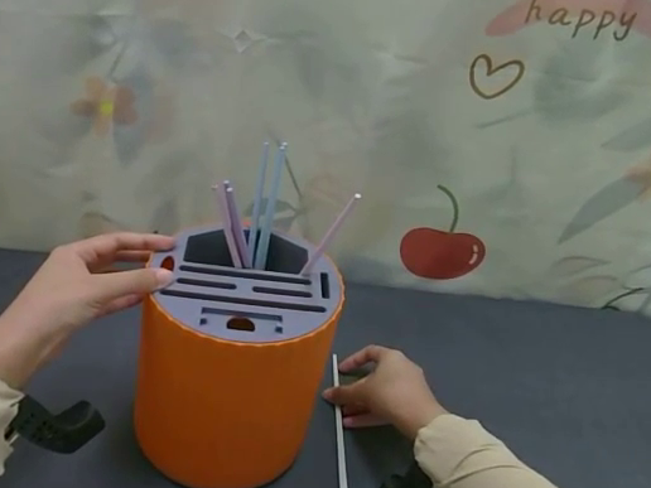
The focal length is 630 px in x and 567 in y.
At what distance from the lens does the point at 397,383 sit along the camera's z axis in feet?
1.859

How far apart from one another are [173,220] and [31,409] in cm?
38.6

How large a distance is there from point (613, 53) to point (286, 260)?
396 mm

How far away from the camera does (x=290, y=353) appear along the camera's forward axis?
1.401 ft

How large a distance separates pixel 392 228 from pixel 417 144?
12.6cm

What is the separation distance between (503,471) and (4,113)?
583 millimetres

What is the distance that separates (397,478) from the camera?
0.554m

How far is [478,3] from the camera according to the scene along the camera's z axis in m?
0.602

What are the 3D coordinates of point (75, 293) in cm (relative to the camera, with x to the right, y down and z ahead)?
(-16.5, 3.7, 39.9)

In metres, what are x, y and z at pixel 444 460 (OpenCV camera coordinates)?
(0.086, 0.178, 0.488)

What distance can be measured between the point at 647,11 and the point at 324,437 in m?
0.529

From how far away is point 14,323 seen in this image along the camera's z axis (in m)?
0.376

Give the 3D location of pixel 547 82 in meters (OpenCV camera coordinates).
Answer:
(0.217, -0.178, 0.657)

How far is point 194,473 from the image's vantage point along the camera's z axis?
50.1 cm

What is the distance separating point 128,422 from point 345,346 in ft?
0.883

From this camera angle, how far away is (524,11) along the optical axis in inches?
23.99

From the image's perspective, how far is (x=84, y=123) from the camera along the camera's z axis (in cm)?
65.2

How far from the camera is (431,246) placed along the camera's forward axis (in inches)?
31.32
